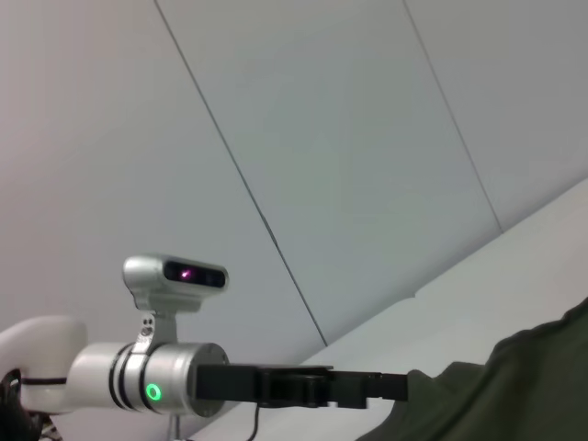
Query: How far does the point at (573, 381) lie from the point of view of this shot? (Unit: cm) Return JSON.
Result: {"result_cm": 50.9}
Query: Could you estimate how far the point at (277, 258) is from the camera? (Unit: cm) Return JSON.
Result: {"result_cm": 89.2}
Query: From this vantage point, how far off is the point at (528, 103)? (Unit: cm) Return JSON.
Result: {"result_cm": 103.1}
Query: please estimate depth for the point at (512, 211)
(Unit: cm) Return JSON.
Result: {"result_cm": 102.8}
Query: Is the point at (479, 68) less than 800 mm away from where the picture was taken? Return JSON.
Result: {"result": false}
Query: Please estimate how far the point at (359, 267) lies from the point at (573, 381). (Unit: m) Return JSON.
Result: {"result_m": 0.455}
